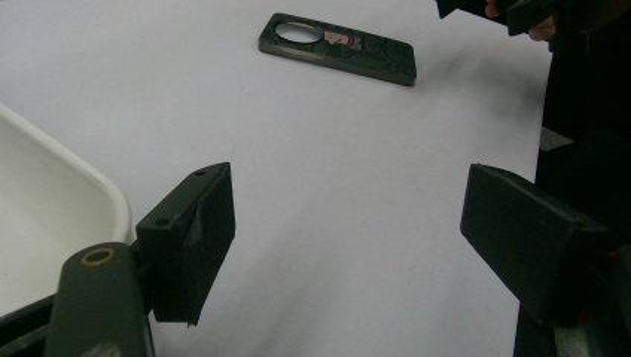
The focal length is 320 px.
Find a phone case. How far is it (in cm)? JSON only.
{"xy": [353, 51], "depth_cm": 33.5}
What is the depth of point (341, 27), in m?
0.366
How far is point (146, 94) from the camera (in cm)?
25.4
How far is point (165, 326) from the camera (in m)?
0.147
